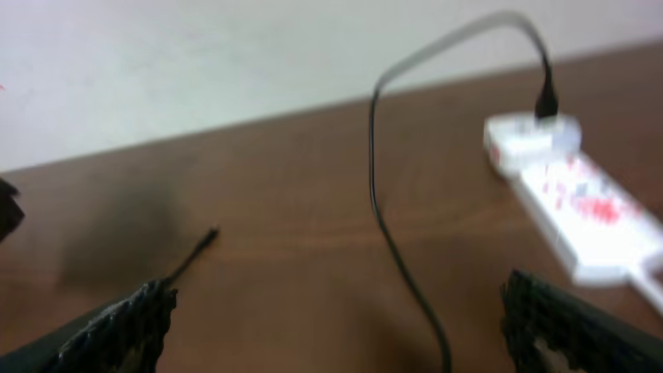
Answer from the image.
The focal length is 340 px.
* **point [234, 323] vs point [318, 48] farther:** Point [318, 48]
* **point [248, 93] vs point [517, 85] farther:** Point [248, 93]
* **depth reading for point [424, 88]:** 55 cm
